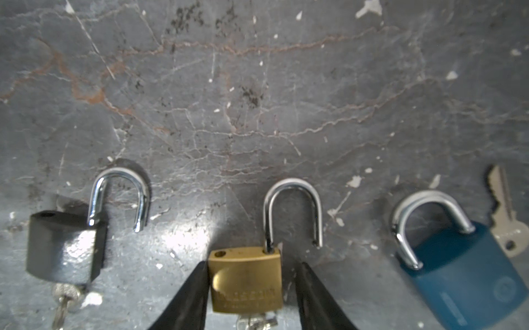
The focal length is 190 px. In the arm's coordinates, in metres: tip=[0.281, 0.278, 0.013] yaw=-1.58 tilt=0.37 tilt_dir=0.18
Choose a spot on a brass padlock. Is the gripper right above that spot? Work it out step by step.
Brass padlock: pixel (245, 269)
Where the gripper would land: (250, 270)
Offset right in the picture ≈ -0.002 m
Offset up in the picture ≈ 0.005 m
Picture right, in the arm's axes = (cos(yaw), sin(yaw)) = (cos(-1.58), sin(-1.58)) = (-0.009, -1.000)
Picture up, in the arm's axes = (-sin(yaw), cos(yaw)) = (1.000, -0.009)
Move = offset right × picture right + offset up × picture up = -0.002 × (-0.009, -1.000) + 0.005 × (1.000, -0.009) = (0.005, 0.002) m
Goal = tip + move = (0.281, 0.278) + (0.005, 0.002) = (0.286, 0.280) m
Distance to move = √(0.005² + 0.002²) = 0.005 m
Lined up (within 0.02 m)? 0.005 < 0.02, so yes
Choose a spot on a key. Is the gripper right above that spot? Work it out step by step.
Key: pixel (69, 294)
Where the gripper would land: (250, 270)
Offset right in the picture ≈ -0.097 m
Offset up in the picture ≈ -0.015 m
Picture right, in the arm's axes = (cos(yaw), sin(yaw)) = (cos(-1.58), sin(-1.58)) = (-0.009, -1.000)
Picture up, in the arm's axes = (-sin(yaw), cos(yaw)) = (1.000, -0.009)
Move = offset right × picture right + offset up × picture up = -0.097 × (-0.009, -1.000) + (-0.015) × (1.000, -0.009) = (-0.014, 0.097) m
Goal = tip + move = (0.281, 0.278) + (-0.014, 0.097) = (0.267, 0.375) m
Distance to move = √((-0.014)² + 0.097²) = 0.098 m
Lined up (within 0.02 m)? 0.098 ≥ 0.02, so no
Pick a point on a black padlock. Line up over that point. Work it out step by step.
Black padlock: pixel (67, 238)
Where the gripper would land: (250, 270)
Offset right in the picture ≈ -0.087 m
Offset up in the picture ≈ 0.018 m
Picture right, in the arm's axes = (cos(yaw), sin(yaw)) = (cos(-1.58), sin(-1.58)) = (-0.009, -1.000)
Picture up, in the arm's axes = (-sin(yaw), cos(yaw)) = (1.000, -0.009)
Move = offset right × picture right + offset up × picture up = -0.087 × (-0.009, -1.000) + 0.018 × (1.000, -0.009) = (0.019, 0.087) m
Goal = tip + move = (0.281, 0.278) + (0.019, 0.087) = (0.300, 0.365) m
Distance to move = √(0.019² + 0.087²) = 0.089 m
Lined up before moving (within 0.02 m)? 0.089 ≥ 0.02, so no
